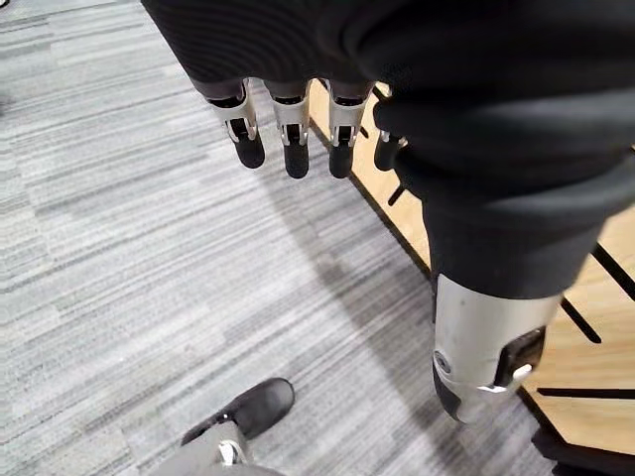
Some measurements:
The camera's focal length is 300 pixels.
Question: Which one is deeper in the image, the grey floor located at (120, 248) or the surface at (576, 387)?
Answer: the grey floor located at (120, 248)

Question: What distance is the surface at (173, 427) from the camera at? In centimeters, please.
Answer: Around 50.0 cm.

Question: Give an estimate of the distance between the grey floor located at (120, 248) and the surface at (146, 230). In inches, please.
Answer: Just about 2.3 in.

